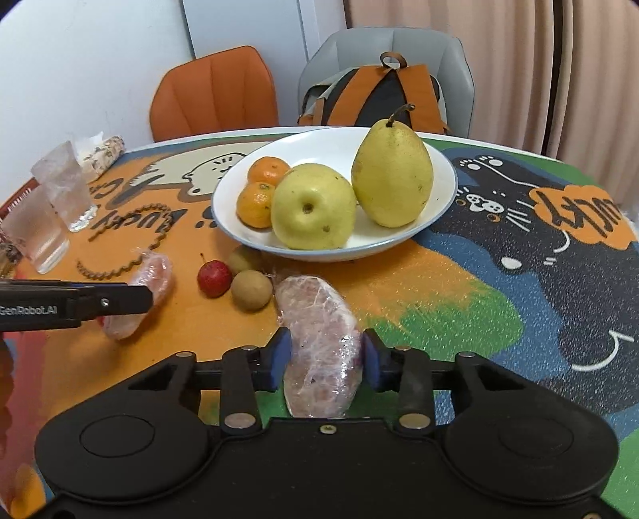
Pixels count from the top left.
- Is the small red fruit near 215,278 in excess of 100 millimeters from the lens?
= yes
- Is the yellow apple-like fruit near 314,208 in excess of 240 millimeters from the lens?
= no
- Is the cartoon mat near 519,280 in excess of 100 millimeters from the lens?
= yes
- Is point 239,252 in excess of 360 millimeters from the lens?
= no
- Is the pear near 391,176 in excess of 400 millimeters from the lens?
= no
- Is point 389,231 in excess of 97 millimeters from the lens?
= yes
